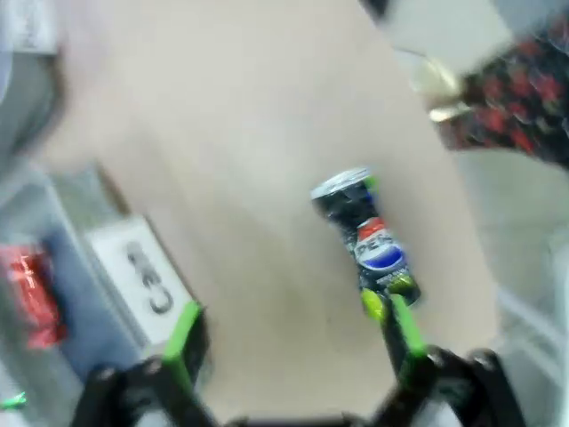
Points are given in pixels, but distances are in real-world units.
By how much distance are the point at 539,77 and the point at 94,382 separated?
2.249ft

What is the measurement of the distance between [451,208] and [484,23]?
1.274 meters

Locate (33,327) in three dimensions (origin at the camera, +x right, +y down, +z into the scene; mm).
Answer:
(-330, 141, 314)

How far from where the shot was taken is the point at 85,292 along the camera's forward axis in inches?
12.08

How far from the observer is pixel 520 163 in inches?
42.18

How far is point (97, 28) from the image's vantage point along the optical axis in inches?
10.80

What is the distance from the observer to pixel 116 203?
0.298 metres

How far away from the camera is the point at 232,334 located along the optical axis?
0.315m

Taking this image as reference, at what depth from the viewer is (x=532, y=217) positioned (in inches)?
43.28

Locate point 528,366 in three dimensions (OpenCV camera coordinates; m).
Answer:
(1.259, 0.757, 1.198)

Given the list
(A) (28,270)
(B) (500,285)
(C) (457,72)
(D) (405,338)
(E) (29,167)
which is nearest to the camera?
(D) (405,338)

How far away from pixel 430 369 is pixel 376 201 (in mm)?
221

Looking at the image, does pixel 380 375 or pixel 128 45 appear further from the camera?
pixel 380 375

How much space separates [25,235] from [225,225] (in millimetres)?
254

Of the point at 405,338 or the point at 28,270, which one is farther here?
the point at 28,270

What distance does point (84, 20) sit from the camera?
0.273 meters

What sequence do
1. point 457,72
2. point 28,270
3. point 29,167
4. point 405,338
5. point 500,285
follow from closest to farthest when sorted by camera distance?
point 405,338
point 28,270
point 29,167
point 457,72
point 500,285

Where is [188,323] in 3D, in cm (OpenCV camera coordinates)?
(-3.8, 4.1, 12.0)

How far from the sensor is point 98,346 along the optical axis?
31.6 centimetres

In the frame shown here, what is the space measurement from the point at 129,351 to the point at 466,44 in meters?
1.425

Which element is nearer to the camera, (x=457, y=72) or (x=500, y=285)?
(x=457, y=72)

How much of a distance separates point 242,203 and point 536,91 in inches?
21.77

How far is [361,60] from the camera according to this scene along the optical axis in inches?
10.84
